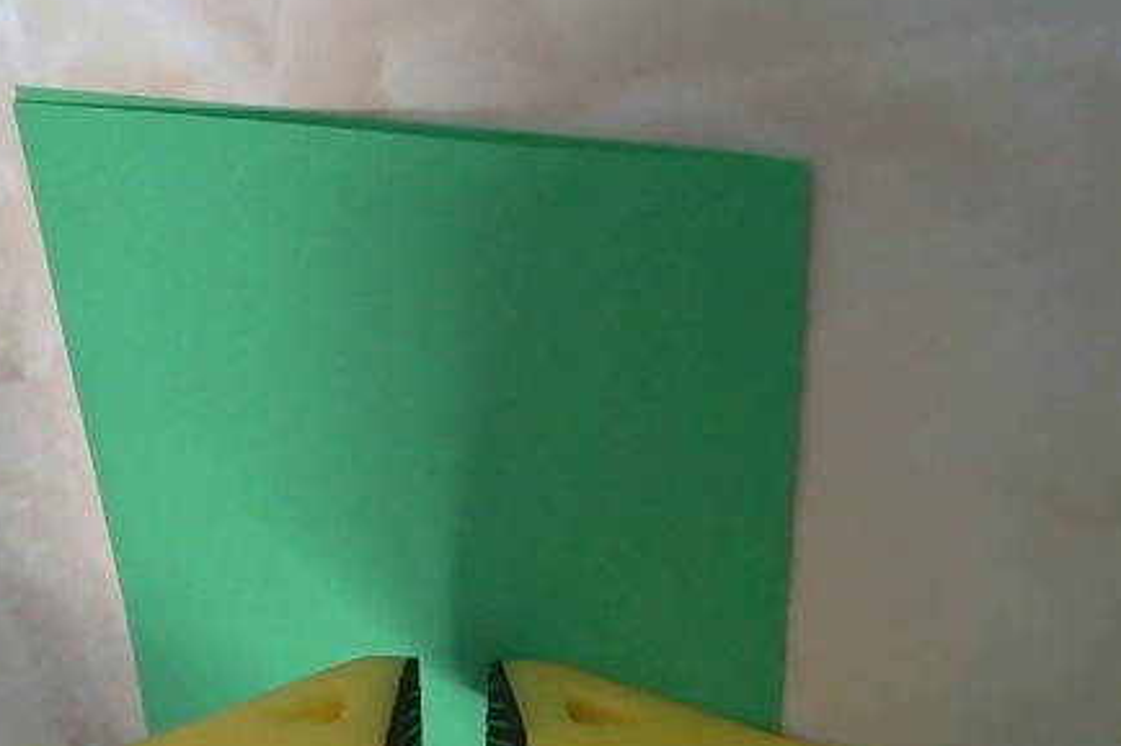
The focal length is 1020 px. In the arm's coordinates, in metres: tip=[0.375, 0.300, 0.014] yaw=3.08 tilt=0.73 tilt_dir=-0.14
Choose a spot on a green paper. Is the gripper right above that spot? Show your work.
Green paper: at (440, 393)
Going straight down, the gripper lands at: (479, 689)
Error right in the picture ≈ -0.004 m
Error up in the picture ≈ 0.030 m
Picture right, in the arm's axes = (cos(yaw), sin(yaw)) = (cos(3.08), sin(3.08)) = (-0.998, 0.062)
Picture up, in the arm's axes = (-sin(yaw), cos(yaw)) = (-0.062, -0.998)
Move = error right × picture right + error up × picture up = -0.004 × (-0.998, 0.062) + 0.030 × (-0.062, -0.998) = (0.002, -0.030) m
New position = tip + move = (0.375, 0.300) + (0.002, -0.030) = (0.377, 0.270) m
Length of the move = √(0.002² + (-0.030)²) = 0.030 m
Lined up (within 0.02 m)? 0.030 ≥ 0.02, so no
